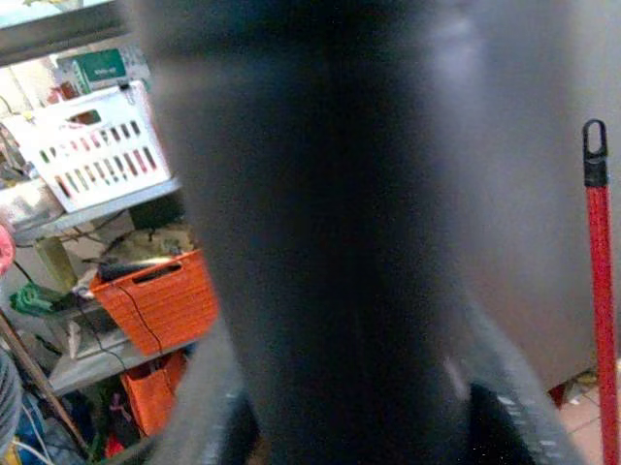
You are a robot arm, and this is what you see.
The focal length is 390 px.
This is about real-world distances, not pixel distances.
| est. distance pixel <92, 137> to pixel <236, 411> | 0.833 m |
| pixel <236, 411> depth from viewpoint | 0.065 m |
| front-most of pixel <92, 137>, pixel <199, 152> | Pixel <199, 152> |
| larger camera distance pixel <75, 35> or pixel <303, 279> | Pixel <75, 35> |
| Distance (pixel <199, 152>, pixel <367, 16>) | 0.029 m |
